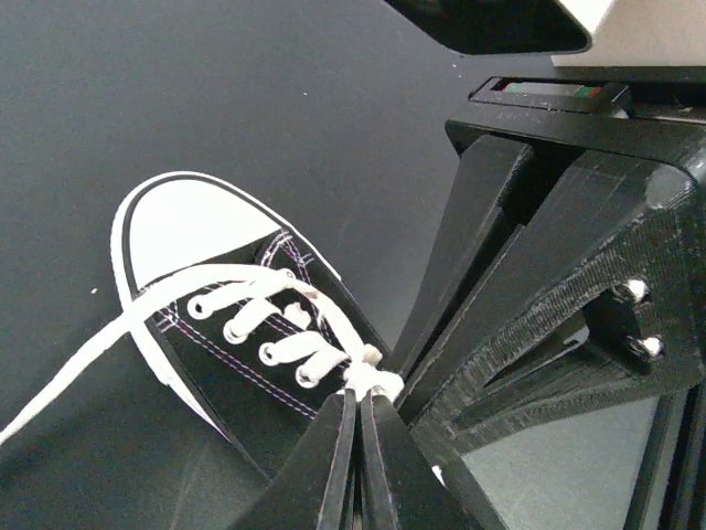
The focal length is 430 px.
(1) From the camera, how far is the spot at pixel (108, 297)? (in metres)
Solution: 0.20 m.
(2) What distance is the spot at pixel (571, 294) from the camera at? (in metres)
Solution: 0.08 m.
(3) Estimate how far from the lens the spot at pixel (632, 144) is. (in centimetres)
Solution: 8 cm.
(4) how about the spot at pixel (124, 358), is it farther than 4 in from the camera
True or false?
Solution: True.
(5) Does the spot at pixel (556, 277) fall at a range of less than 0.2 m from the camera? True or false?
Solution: True.
